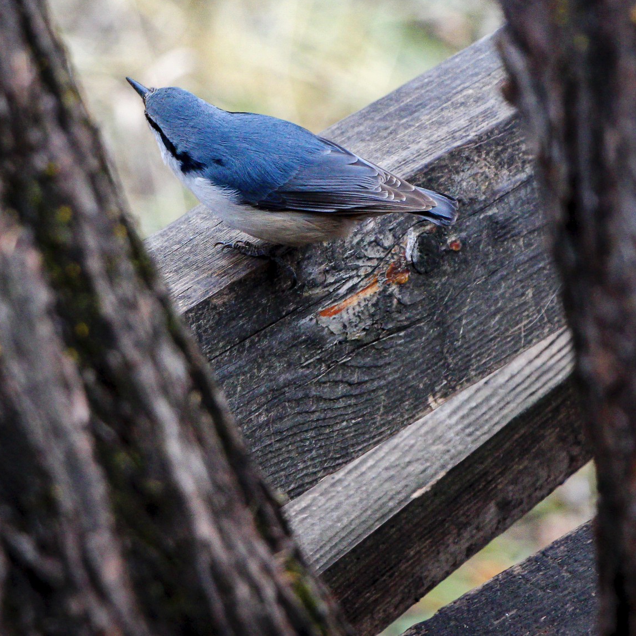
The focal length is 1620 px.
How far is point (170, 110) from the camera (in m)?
0.666
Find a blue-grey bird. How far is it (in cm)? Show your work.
Pixel: (277, 173)
Edge pixels: (145, 116), (450, 223)
Size in pixels = sqrt((450 - 145)**2 + (223 - 116)**2) = 323 px
Real size ~ 12.3 cm
Distance from the camera = focal length * real size / size in pixels = 1620 * 12.3 / 323 = 61.7 cm
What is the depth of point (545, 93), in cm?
31.8
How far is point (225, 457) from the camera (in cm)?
34.1
